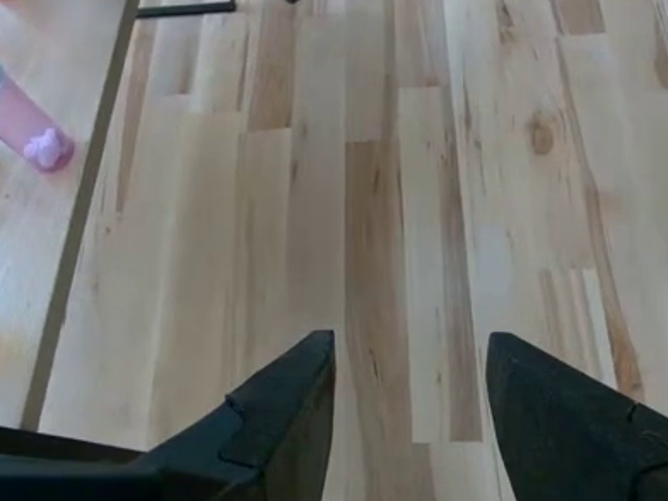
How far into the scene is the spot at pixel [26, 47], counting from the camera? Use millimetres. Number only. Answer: 322
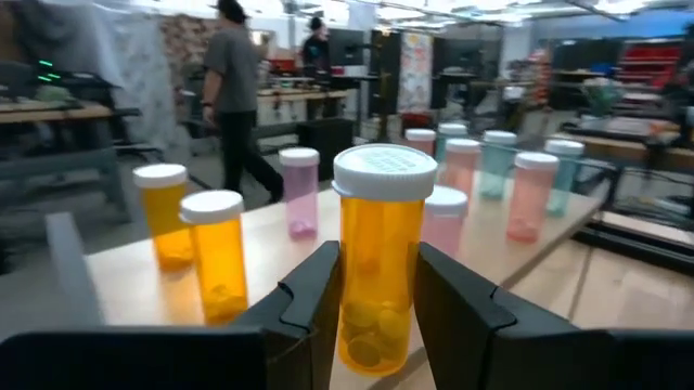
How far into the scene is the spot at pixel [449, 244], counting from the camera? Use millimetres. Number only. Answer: 164
